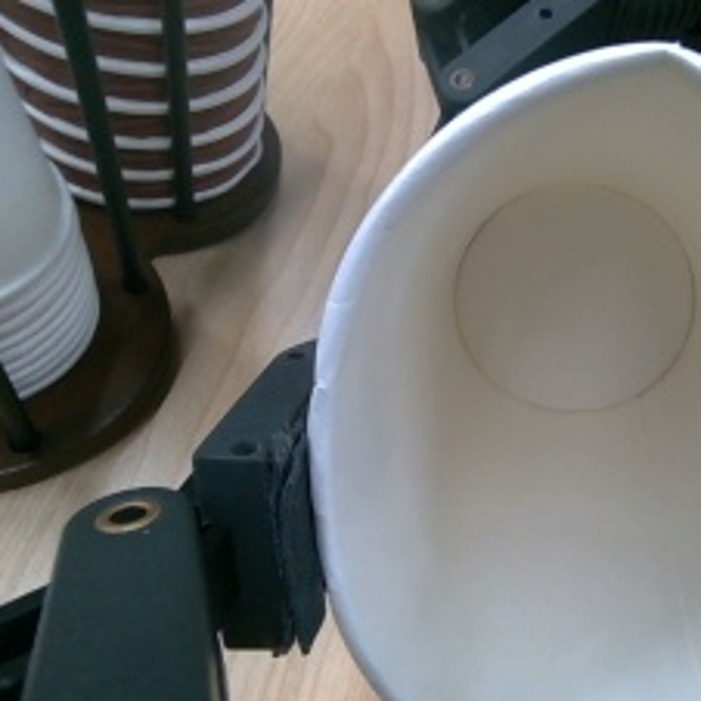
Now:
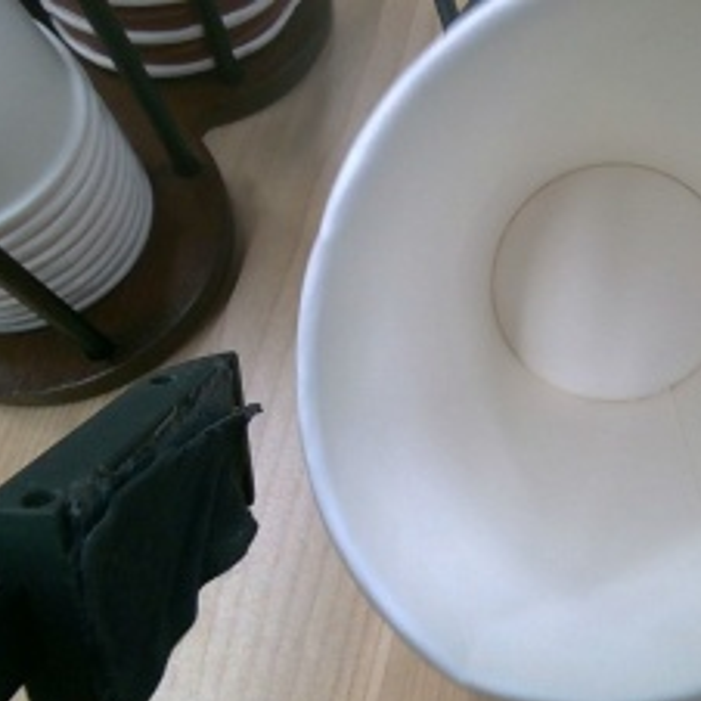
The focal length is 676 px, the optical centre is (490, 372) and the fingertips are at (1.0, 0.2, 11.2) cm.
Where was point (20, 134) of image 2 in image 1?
[15, 234]
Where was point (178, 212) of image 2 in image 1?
[121, 324]
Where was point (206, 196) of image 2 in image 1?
[150, 312]
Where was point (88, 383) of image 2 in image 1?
[8, 473]
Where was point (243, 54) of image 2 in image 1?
[202, 198]
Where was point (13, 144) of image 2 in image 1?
[8, 241]
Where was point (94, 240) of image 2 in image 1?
[48, 336]
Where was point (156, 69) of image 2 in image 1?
[128, 200]
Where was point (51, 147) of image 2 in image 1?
[38, 249]
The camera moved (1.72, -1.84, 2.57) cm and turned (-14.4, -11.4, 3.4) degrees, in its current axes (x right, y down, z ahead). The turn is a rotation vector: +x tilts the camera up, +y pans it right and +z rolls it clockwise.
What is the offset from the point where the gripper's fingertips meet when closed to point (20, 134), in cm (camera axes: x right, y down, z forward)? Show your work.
Match in image 1: (15, 234)
Lens distortion: small
Without the rotation = (15, 234) rotated by (14.4, 11.4, -3.4) degrees = (155, 95)
Parallax in x = 155 − 20 = 135 px
Pixels from centre = 155 − 490 = -335 px
Depth = (focal length × move right − pixels from centre × move ahead) / parallax = (676 × 1.72 − (-335) × 2.57) / 135 = (1162.72 − (-860.95)) / 135 = 2023.67 / 135 = 15.0 cm
Right of the camera ≈ -10.6 cm
Down from the camera ≈ -5.3 cm
From the fingertips = (right, down, depth) − fingertips = (-10.6, -5.3, 15.0) − (1.0, 0.2, 11.2) = (-11.6, -5.5, 3.8) cm
Is that point where the fingertips would close? no
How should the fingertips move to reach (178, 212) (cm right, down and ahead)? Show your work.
Match in image 1: (121, 324)
Lens distortion: small
Without the rotation = (121, 324) rotated by (14.4, 11.4, -3.4) degrees = (262, 175)
Parallax in x = 262 − 178 = 84 px
Pixels from centre = 262 − 490 = -228 px
Depth = (focal length × move right − pixels from centre × move ahead) / parallax = (676 × 1.72 − (-228) × 2.57) / 84 = (1162.72 − (-585.96)) / 84 = 1748.68 / 84 = 20.8 cm
Right of the camera = (x − centre x) × depth / focal length = (178 − 490) × 20.8 / 676 = -9.6 cm
Down from the camera = (y − centre y) × depth / focal length = (212 − 372) × 20.8 / 676 = -4.9 cm
From the fingertips = (right, down, depth) − fingertips = (-9.6, -4.9, 20.8) − (1.0, 0.2, 11.2) = (-10.6, -5.1, 9.6) cm
Is that point where the fingertips would close? no
